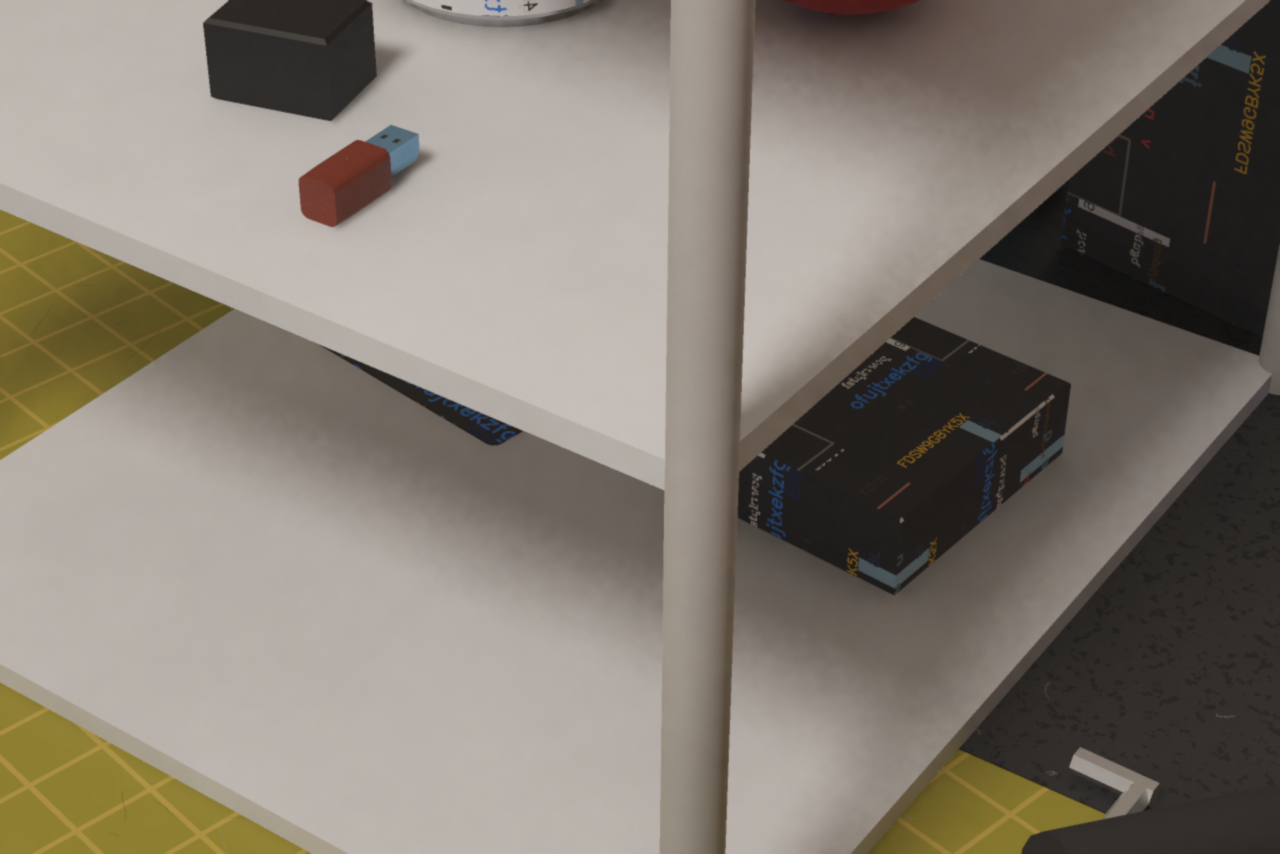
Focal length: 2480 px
Prompt: 130 centimetres — is the block @ column 291, row 54 closer than that to the camera? Write 1 for yes and 0 for no.
Response: 1

Prompt: Find the real distance, not the image one, between the plug @ column 356, row 175 and the box @ column 906, row 455. Spell it out.
Response: twenty-two centimetres

Prompt: distance from camera to the plug @ column 356, row 175? Spell it out.
Response: fifty-five centimetres

Prompt: What's the camera's distance to the box @ column 906, row 455? Spell it out.
Response: seventy-one centimetres

